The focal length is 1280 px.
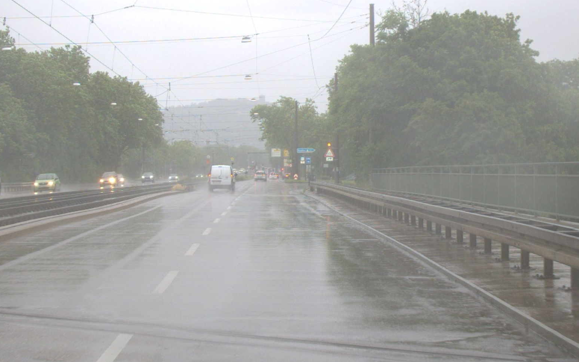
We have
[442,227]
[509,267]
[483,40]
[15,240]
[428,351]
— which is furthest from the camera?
[483,40]

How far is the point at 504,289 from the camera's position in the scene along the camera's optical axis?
14304 millimetres

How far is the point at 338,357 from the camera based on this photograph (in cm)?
1015

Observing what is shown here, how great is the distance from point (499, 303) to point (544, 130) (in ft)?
190

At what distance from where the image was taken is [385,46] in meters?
76.9

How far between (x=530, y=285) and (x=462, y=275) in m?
2.00

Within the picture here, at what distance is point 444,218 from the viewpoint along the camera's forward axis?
22505 mm

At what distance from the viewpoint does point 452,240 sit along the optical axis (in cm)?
2325

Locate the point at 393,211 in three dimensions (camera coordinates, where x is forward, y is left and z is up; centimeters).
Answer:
(3630, -296, -87)

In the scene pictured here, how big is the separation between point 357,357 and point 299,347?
0.76 meters

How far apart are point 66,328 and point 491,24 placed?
66219 millimetres

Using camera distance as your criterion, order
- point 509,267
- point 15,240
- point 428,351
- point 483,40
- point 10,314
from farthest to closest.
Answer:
point 483,40 > point 15,240 > point 509,267 > point 10,314 > point 428,351

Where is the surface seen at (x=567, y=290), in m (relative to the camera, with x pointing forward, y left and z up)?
(14.37, -3.12, -1.22)

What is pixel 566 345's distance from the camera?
34.4 feet

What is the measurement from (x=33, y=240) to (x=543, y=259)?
12.8 m

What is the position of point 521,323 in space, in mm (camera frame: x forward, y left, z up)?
(12381, -2246, -1367)

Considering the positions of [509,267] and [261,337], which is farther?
[509,267]

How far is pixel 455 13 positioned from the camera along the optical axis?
76400mm

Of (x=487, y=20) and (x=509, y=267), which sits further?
(x=487, y=20)

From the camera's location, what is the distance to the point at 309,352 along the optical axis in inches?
412

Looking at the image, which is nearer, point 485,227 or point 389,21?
point 485,227

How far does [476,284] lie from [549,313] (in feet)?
9.55

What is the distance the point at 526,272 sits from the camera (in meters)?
16.2
